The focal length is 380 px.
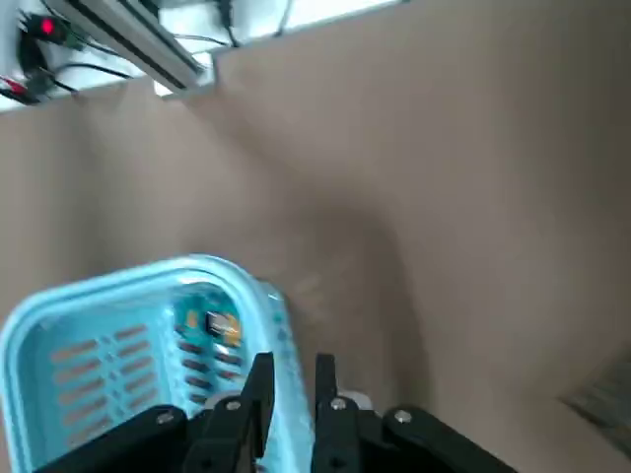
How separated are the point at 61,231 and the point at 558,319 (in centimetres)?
61.5

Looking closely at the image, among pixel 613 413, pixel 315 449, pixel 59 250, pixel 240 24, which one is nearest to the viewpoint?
pixel 315 449

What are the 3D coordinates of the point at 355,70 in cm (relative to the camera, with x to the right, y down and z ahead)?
(4.5, -19.6, 44.4)

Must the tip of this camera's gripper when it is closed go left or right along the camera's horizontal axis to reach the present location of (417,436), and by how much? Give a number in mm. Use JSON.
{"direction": "right", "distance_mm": 33}

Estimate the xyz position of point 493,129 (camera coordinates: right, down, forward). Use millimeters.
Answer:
(193, -119, 414)

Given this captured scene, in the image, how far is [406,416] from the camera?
10.2 cm

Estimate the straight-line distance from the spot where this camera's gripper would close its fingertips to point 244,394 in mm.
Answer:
43

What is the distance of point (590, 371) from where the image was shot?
1.287ft

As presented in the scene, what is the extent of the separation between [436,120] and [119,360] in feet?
1.424

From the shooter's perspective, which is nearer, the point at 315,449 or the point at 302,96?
the point at 315,449

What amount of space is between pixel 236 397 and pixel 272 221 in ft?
1.156

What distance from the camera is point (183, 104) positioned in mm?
482

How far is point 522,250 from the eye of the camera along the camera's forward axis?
406 mm

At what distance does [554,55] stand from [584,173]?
0.429 ft

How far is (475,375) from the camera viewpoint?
41.3 cm

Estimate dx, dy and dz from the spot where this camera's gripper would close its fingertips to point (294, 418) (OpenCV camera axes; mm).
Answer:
(-8, 79, 127)

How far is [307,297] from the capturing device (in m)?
0.448

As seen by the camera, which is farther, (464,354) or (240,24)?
(240,24)

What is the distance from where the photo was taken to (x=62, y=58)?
517mm

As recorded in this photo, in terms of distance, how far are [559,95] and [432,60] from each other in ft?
0.456

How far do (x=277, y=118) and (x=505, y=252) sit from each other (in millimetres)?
301

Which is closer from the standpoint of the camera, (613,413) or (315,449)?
(315,449)

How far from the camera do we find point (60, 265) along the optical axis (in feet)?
1.669

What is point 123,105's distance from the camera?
0.498m

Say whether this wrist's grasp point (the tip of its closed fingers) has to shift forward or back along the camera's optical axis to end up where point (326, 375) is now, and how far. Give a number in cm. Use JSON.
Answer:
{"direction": "back", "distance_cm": 2.7}

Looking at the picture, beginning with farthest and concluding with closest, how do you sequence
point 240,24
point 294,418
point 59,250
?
point 59,250
point 240,24
point 294,418

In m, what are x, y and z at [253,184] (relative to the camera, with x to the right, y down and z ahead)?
(-0.076, -0.065, 0.463)
